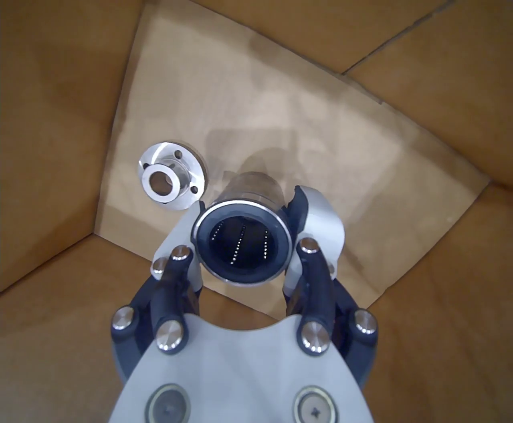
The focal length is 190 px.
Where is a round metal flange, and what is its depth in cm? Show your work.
Pixel: (171, 174)
Opposite edges: (149, 197), (194, 153)
Span in pixels = sqrt((194 - 149)^2 + (197 - 153)^2) = 63 px
Actual span ≈ 4.8 cm
Distance from the camera = focal length * actual span / span in pixels = 190 * 4.8 / 63 = 14.5 cm
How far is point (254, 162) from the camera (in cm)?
14.9
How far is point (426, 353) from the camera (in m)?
0.121
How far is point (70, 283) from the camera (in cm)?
14.7
